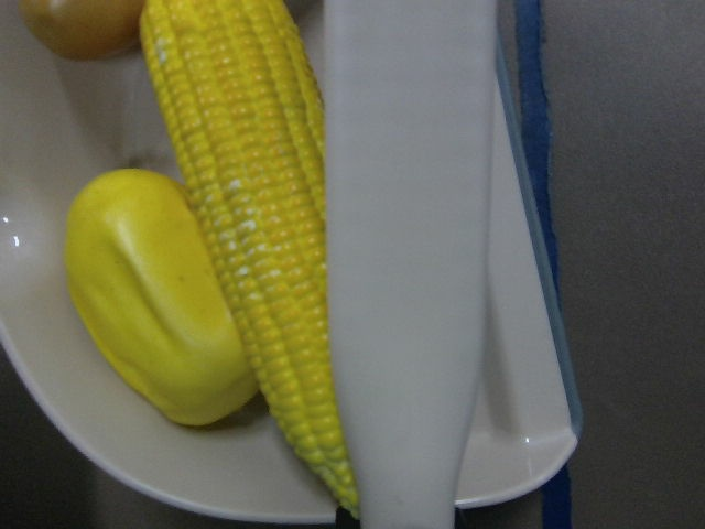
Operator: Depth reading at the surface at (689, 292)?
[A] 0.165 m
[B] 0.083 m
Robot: A
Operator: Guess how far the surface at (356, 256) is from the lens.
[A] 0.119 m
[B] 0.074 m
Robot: A
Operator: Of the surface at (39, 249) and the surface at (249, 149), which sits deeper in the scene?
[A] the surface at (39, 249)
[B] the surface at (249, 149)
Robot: A
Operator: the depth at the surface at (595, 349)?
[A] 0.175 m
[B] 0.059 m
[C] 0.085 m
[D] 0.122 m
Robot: A
